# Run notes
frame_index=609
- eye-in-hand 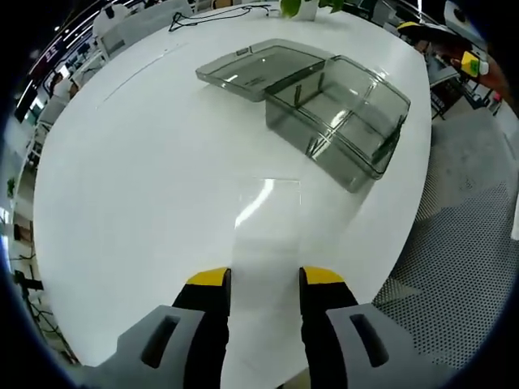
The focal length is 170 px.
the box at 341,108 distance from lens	18 centimetres
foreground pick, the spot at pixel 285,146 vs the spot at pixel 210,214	the spot at pixel 210,214
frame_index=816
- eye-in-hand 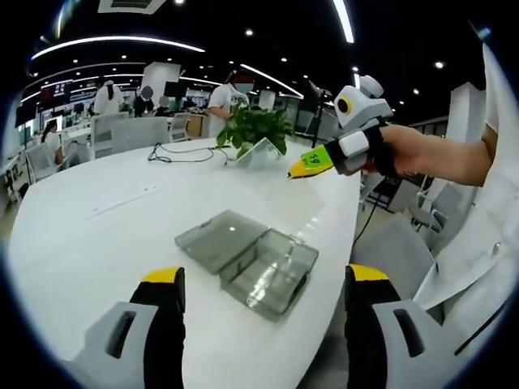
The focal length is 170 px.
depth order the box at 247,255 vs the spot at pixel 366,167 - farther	the box at 247,255
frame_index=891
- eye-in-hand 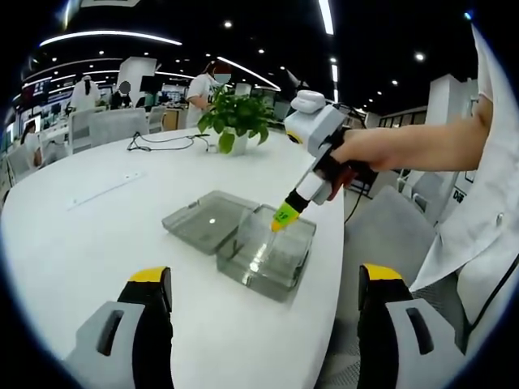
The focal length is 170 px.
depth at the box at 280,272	25 centimetres
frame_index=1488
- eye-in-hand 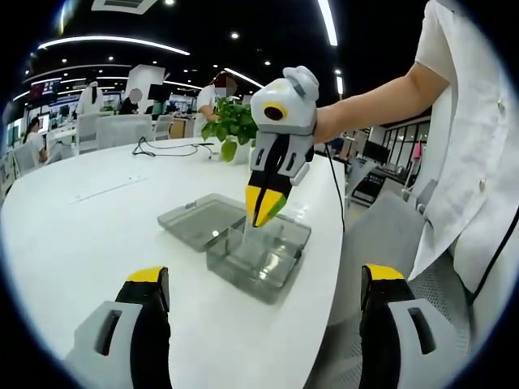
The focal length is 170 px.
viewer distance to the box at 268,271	21 centimetres
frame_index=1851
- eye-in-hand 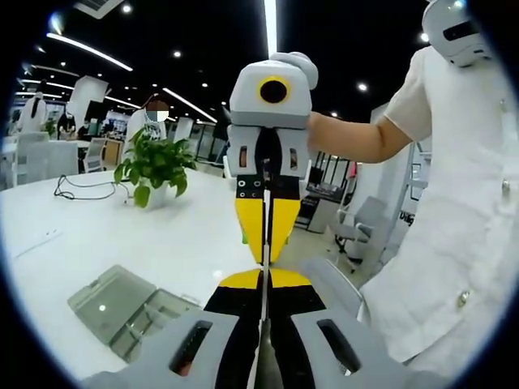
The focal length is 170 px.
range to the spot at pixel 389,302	11 centimetres
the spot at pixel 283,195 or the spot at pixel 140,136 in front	the spot at pixel 283,195
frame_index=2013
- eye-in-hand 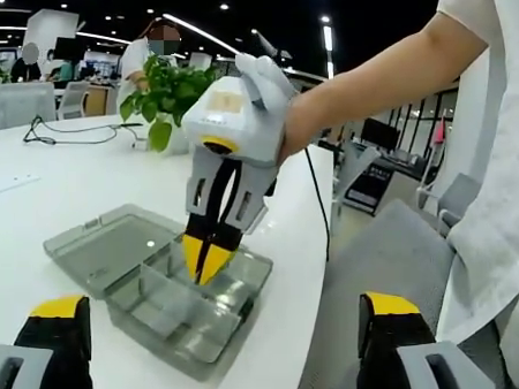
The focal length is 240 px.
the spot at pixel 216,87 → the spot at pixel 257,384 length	25 centimetres
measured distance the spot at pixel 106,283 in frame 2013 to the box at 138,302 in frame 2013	4 centimetres
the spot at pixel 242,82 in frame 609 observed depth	16 centimetres
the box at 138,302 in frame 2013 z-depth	22 centimetres
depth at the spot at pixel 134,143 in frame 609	17 centimetres
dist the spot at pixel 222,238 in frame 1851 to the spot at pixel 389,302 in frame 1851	53 centimetres
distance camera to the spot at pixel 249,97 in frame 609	14 centimetres
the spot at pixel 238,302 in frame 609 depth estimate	11 centimetres
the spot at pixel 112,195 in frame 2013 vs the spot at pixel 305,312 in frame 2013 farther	the spot at pixel 112,195 in frame 2013
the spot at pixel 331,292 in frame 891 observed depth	23 centimetres
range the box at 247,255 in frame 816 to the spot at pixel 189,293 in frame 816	13 centimetres
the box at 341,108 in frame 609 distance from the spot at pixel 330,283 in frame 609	20 centimetres
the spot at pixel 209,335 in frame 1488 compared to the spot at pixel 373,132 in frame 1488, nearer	the spot at pixel 209,335 in frame 1488
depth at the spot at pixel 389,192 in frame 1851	170 centimetres
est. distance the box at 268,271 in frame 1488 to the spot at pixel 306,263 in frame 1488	10 centimetres
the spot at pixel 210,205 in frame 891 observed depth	34 centimetres
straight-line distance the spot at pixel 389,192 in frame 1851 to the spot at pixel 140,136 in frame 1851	236 centimetres
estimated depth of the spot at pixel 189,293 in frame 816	23 centimetres
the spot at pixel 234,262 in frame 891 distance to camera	20 centimetres
